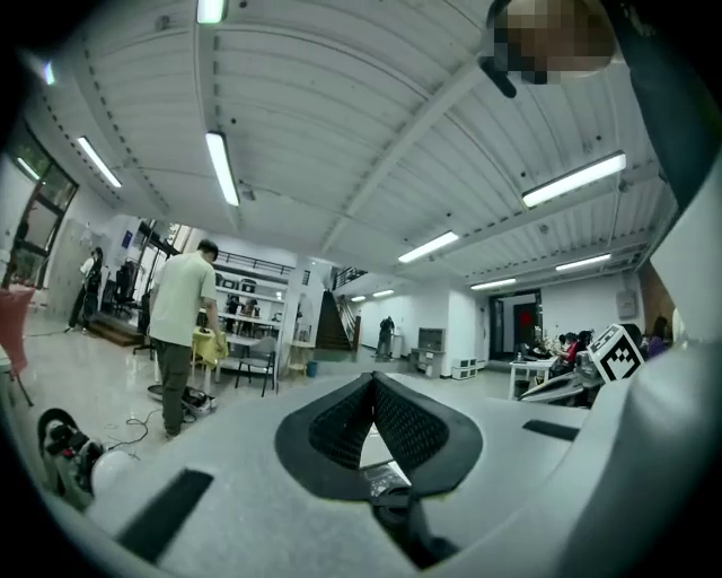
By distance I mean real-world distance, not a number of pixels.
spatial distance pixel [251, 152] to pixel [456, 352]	5564 mm
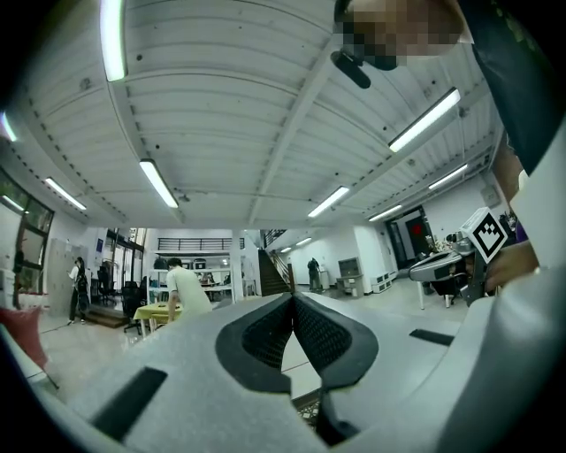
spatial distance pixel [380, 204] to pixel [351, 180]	2260 mm
